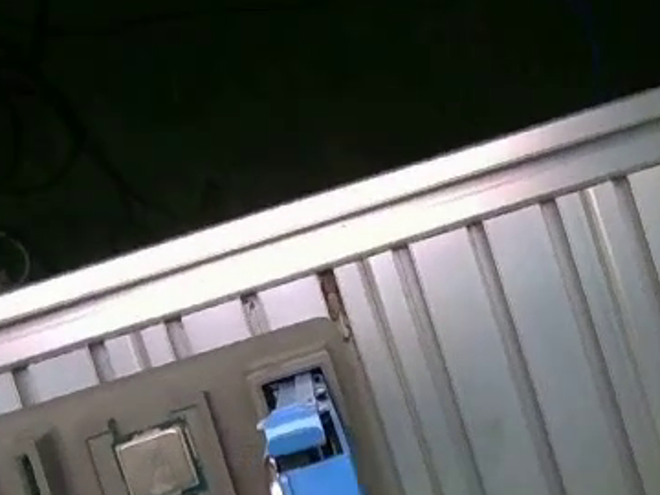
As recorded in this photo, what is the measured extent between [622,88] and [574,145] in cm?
97.1

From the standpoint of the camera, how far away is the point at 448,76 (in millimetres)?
1223

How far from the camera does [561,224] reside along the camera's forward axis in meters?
0.370

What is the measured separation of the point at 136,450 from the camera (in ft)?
1.092

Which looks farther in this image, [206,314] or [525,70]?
[525,70]

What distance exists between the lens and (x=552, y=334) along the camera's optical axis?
0.366 metres

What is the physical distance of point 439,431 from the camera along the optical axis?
360mm

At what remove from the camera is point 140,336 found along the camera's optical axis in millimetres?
356

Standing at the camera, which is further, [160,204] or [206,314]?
[160,204]

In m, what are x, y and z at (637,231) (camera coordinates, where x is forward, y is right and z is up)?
(0.373, 0.158, 0.008)

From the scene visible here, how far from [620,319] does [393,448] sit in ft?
0.439

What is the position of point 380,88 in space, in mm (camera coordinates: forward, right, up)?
(1213, 83, 260)

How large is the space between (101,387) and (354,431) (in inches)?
4.92

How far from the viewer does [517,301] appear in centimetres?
36.6

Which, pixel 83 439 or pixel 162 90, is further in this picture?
pixel 162 90

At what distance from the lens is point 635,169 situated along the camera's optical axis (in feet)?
1.221

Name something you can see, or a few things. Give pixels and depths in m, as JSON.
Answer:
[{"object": "square silver processor chip", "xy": [160, 466], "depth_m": 0.333}]

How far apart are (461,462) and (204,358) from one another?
13.9 centimetres
